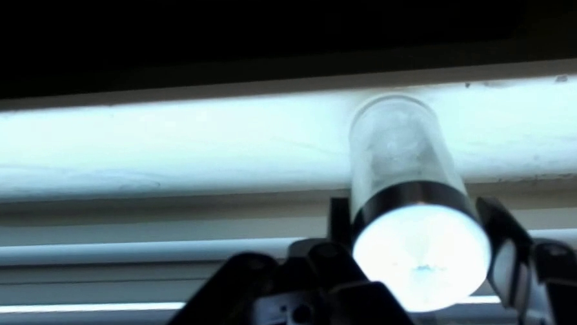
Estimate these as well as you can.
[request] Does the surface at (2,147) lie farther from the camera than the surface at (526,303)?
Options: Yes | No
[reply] Yes
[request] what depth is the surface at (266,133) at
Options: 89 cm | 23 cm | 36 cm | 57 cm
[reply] 23 cm
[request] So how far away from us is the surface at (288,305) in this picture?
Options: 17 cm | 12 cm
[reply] 12 cm
